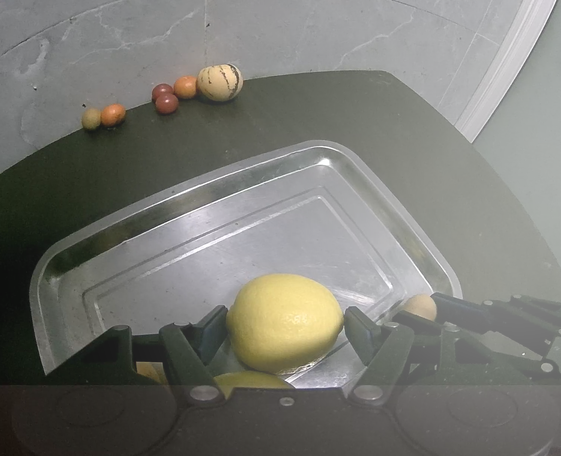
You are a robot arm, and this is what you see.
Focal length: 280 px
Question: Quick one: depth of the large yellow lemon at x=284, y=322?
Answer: 12.3cm

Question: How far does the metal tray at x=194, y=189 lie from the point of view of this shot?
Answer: 20.4cm

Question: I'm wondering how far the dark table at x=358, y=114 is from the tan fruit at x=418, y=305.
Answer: 24.7cm

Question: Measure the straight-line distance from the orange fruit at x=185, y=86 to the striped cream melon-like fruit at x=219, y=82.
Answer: 4.7cm

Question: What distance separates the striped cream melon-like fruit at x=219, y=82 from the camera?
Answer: 26.4cm

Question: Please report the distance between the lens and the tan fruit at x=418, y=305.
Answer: 16.6cm

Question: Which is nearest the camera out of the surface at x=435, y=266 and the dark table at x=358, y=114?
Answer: The surface at x=435, y=266

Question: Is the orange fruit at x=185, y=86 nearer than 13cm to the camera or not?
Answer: No

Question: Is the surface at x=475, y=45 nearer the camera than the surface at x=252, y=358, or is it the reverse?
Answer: The surface at x=252, y=358

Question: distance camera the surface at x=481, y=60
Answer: 47.2cm

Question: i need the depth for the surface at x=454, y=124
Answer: 69.2cm

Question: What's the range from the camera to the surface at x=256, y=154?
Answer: 25.5cm

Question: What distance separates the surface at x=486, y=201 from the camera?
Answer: 27.2cm

